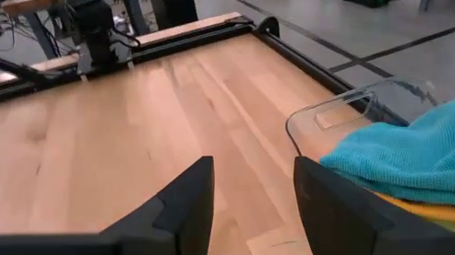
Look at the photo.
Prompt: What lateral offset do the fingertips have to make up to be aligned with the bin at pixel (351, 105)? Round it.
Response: Looks like 7 inches to the right.

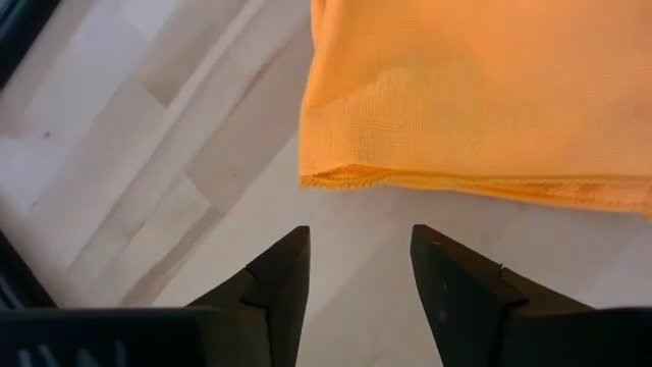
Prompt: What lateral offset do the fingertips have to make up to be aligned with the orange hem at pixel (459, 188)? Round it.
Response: Looks like 3 inches to the right.

